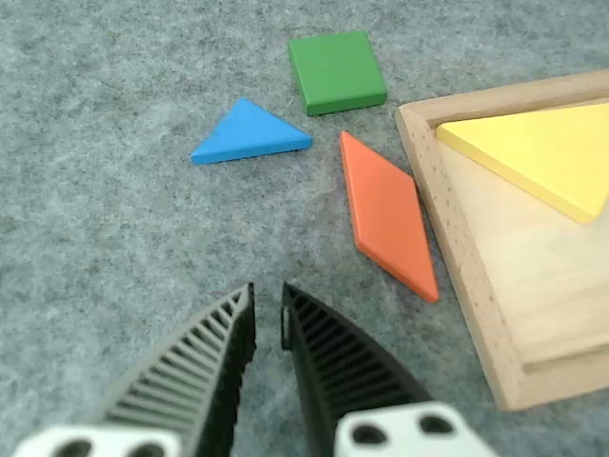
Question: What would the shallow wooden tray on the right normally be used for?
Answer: Holding puzzle pieces

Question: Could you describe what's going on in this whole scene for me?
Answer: Flat, brightly coloured shapes are laid out on a mottled grey surface: a green square, a blue triangle and an orange parallelogram. A yellow piece rests inside a shallow wooden tray on the right. The two dark fingers of a gripper reach in from the bottom and aren't holding anything.

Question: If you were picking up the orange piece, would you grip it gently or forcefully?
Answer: Gently

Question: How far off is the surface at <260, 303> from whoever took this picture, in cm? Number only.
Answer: 14.8

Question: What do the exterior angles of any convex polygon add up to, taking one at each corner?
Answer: They always add up to 360 degrees.

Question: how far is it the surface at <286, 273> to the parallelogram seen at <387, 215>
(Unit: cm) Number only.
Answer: 4.1

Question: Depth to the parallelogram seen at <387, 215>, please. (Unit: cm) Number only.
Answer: 15.2

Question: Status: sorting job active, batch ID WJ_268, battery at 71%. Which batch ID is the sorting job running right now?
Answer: The batch ID is WJ_268.

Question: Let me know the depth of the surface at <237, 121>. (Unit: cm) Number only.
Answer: 16.6

